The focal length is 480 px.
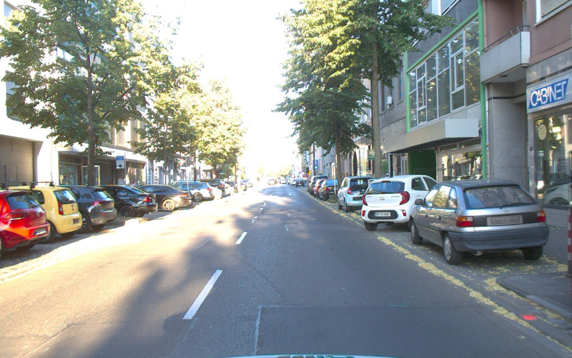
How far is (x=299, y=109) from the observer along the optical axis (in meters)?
30.7

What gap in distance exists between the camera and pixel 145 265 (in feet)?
29.6

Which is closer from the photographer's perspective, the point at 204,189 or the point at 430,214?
the point at 430,214

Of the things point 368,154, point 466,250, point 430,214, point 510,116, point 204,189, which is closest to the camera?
point 466,250

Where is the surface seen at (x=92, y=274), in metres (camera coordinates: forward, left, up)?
(8.63, 3.56, -1.68)

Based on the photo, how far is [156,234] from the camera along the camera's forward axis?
1485 centimetres

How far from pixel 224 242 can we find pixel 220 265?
10.8 feet

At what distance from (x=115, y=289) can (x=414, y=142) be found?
50.8 feet

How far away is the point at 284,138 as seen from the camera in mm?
30082

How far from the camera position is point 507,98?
52.2 ft

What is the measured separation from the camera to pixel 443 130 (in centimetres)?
1664

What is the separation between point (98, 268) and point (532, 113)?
11.7 m

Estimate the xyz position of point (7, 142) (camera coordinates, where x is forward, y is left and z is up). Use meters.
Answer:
(22.24, 13.11, 1.50)

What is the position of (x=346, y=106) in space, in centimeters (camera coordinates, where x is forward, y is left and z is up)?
(2930, -341, 404)

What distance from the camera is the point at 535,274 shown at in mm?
7024

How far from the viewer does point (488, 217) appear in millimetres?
7965

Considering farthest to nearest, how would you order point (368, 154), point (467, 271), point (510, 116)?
point (368, 154) → point (510, 116) → point (467, 271)

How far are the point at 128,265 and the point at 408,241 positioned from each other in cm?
629

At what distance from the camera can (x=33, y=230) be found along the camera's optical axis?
10440mm

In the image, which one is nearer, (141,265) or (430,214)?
(141,265)

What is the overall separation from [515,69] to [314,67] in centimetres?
858

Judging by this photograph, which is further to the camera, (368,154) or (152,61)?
(368,154)

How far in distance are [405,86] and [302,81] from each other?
7085 millimetres
